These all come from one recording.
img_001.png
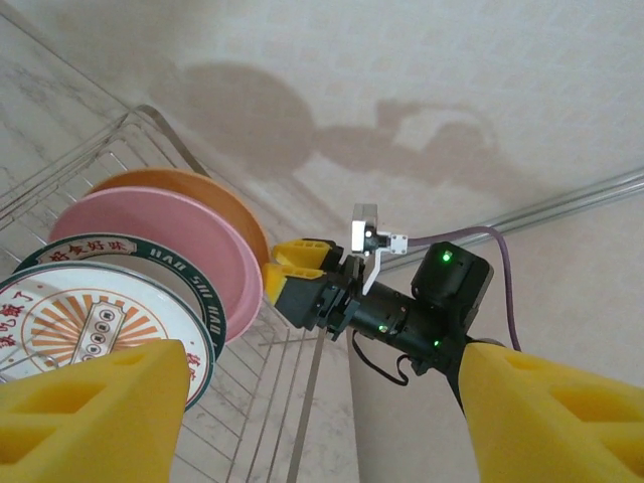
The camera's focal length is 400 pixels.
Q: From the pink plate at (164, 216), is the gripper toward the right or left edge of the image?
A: Right.
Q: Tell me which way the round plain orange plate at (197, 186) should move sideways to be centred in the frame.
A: Right.
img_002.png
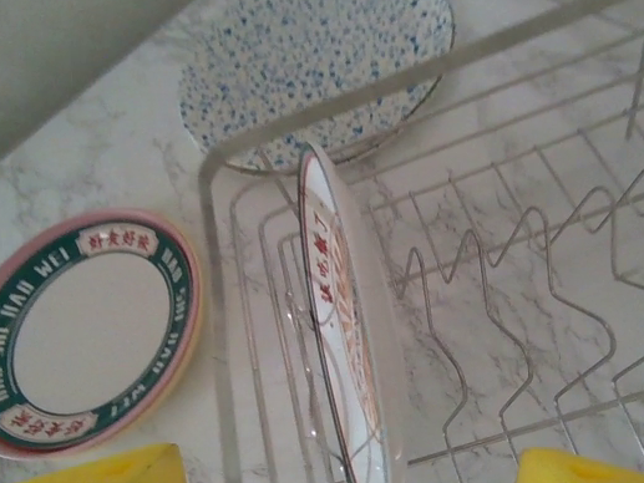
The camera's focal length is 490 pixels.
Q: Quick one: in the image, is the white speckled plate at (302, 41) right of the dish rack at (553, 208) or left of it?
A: Left.
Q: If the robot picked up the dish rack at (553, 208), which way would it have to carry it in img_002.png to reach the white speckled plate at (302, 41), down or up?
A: Up.
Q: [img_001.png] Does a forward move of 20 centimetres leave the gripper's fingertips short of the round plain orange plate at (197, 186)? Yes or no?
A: Yes.
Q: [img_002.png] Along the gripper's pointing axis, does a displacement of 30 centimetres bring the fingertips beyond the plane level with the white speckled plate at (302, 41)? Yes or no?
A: No.
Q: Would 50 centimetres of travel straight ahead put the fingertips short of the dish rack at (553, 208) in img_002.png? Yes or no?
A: No.
